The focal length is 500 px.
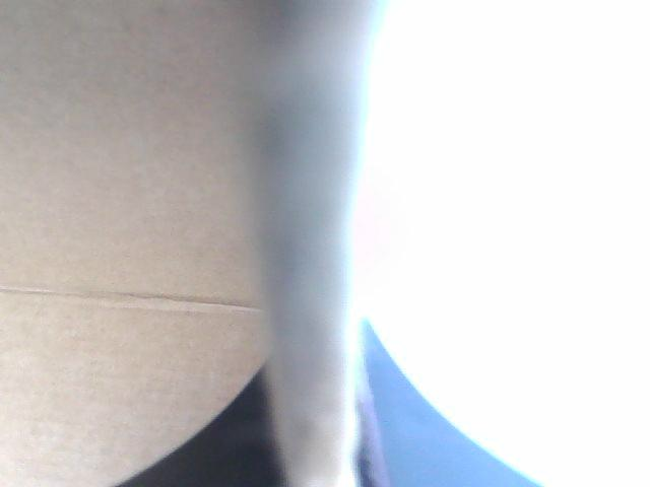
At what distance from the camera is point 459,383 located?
0.18 meters

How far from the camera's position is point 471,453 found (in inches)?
2.70

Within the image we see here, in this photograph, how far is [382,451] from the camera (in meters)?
0.07

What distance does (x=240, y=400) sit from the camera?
8.2cm

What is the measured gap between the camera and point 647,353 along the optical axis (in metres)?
0.18

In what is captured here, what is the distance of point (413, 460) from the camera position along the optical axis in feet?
0.21

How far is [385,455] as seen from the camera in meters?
0.07

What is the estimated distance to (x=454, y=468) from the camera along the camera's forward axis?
63 millimetres

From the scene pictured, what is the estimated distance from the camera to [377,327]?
0.612 ft
